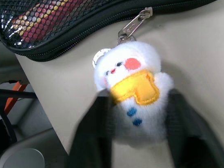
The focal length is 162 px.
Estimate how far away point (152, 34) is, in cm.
13.3
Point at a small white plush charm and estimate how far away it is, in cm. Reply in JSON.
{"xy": [132, 90], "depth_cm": 8.1}
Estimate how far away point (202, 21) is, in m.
0.13
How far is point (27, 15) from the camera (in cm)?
13.2
